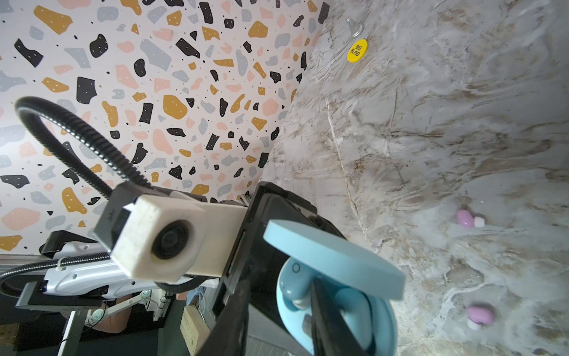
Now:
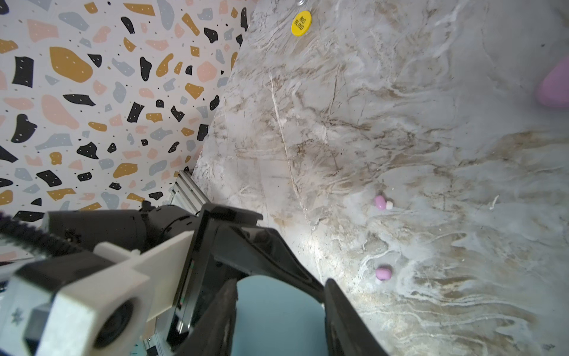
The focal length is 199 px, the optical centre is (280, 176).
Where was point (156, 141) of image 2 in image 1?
[225, 167]
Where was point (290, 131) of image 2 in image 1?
[347, 148]
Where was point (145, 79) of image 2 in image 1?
[222, 115]
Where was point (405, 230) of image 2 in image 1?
[509, 256]
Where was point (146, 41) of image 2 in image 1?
[226, 86]
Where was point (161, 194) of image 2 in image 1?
hidden
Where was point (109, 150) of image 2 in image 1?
[190, 173]
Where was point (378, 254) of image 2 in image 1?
[470, 288]
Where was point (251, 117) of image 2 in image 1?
[307, 141]
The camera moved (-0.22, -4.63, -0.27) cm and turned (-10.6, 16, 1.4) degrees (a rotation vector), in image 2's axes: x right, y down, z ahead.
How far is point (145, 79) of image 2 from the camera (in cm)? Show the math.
In image 1: (222, 115)
Lens distortion: small, but non-square pixels can throw off triangulation
Depth by eye ≈ 51.4 cm
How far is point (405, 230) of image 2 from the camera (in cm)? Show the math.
In image 1: (509, 256)
Lens distortion: small
With the camera's turn undone = (509, 256) rotated by (10.6, -16, -1.4) degrees = (404, 200)
Shift in y = 200 − 230 = -30 px
Pixels from centre = 200 − 176 = 24 px
Depth = (focal length × move down − pixels from centre × move ahead) ÷ shift = (199 × (-4.63) − 24 × (-0.27)) ÷ (-30) = (-921.37 − (-6.48)) ÷ (-30) = -914.89 ÷ (-30) = 30.5 cm
